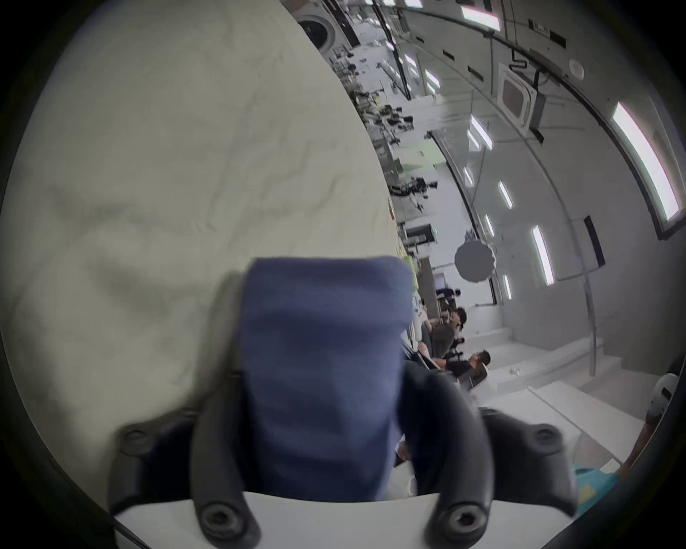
**How far does the camera sit from the surface at [302, 128] in metres? Return JSON.**
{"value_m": 0.18}

**In three-dimensional space, how far apart are the surface at [420, 262] and the surface at [507, 240] in metres? Return JSON.**
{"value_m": 6.97}

**does the surface at [492, 189] exceed 13 m in distance from the camera
Return JSON.**
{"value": false}

**Guess how far the surface at [496, 247] is from the lens. Give it in metres. Return JSON.**
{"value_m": 8.19}

**Give the depth of the surface at [495, 132] relative to the camera. Give it in metres. Return JSON.**
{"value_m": 5.02}

